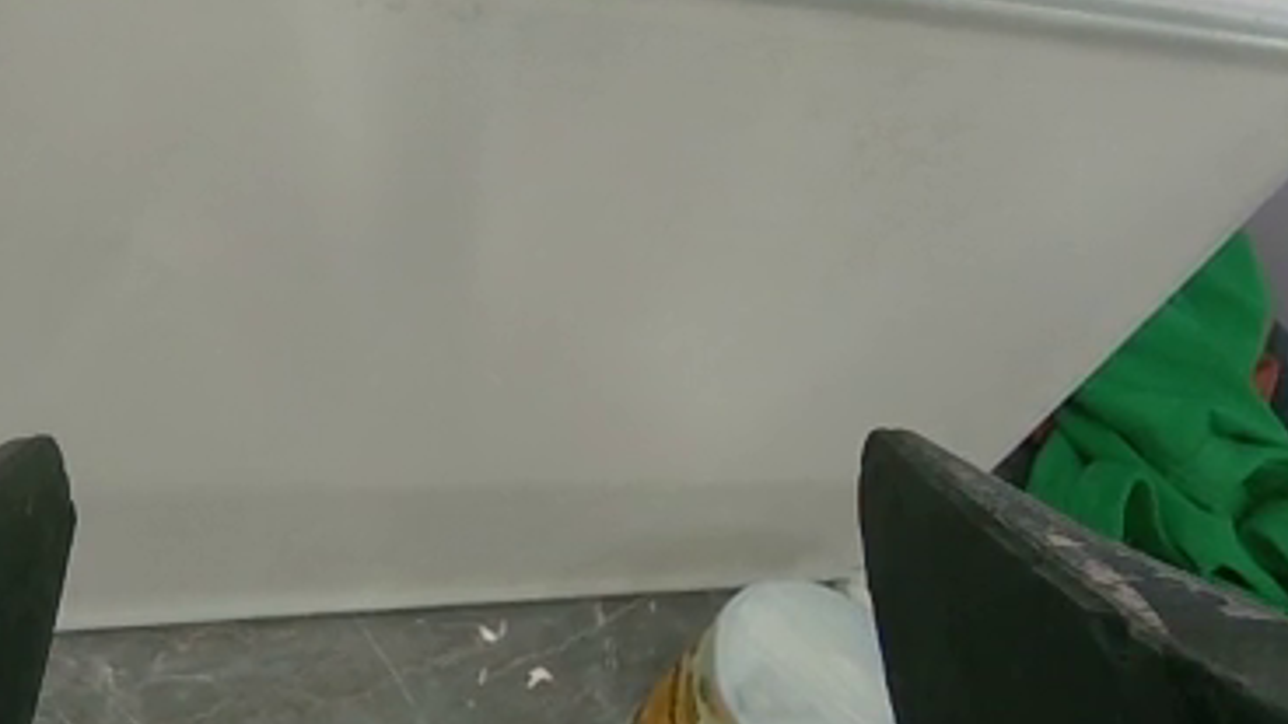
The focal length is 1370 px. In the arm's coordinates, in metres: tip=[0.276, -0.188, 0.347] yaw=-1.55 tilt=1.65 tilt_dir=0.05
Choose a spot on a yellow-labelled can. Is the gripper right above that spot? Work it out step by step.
Yellow-labelled can: at (771, 722)
Going straight down, the gripper lands: below the picture
Error right in the picture ≈ 0.186 m
Error up in the picture ≈ 0.118 m
Picture right, in the arm's axes = (cos(yaw), sin(yaw)) = (cos(-1.55), sin(-1.55)) = (0.021, -1.000)
Picture up, in the arm's axes = (-sin(yaw), cos(yaw)) = (1.000, 0.021)
Move = error right × picture right + error up × picture up = 0.186 × (0.021, -1.000) + 0.118 × (1.000, 0.021) = (0.122, -0.184) m
Target = tip + move = (0.276, -0.188) + (0.122, -0.184) = (0.398, -0.372) m
Length of the move = √(0.122² + (-0.184)²) = 0.221 m
Lined up (within 0.02 m)? 0.221 ≥ 0.02, so no
